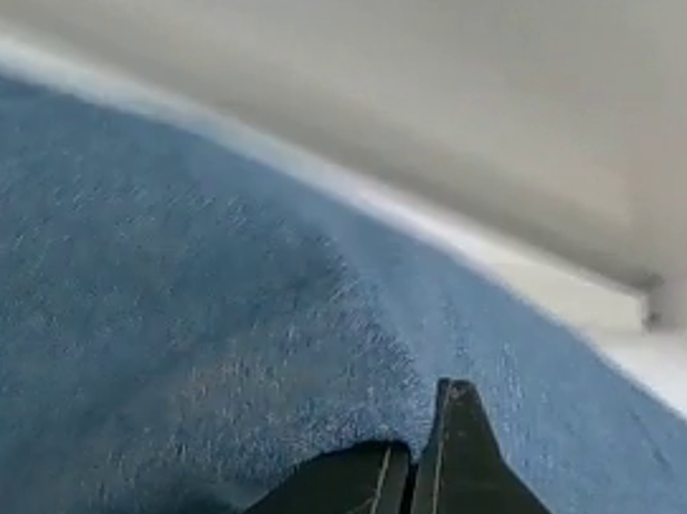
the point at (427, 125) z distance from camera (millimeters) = 742
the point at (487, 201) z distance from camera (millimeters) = 884
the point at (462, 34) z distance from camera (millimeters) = 624
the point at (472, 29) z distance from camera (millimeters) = 618
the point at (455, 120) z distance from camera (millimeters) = 734
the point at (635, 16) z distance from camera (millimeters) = 607
